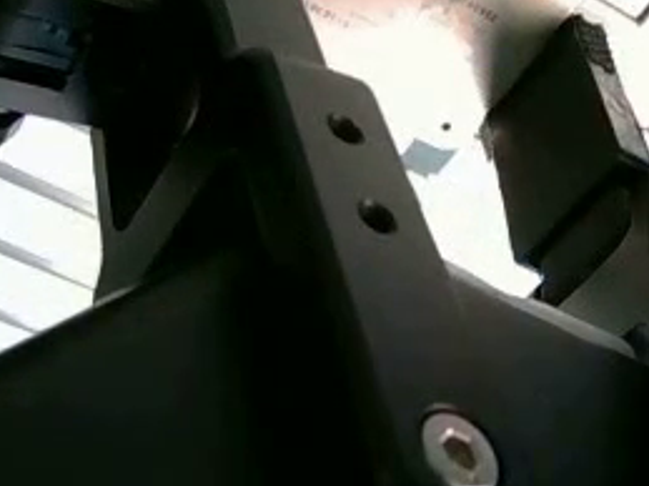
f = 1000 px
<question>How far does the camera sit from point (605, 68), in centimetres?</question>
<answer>Its depth is about 14.7 cm.</answer>
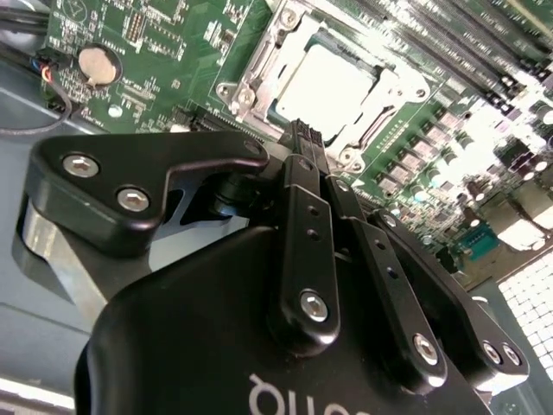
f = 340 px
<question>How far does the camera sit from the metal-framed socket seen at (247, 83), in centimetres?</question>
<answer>Its depth is about 18.9 cm.</answer>
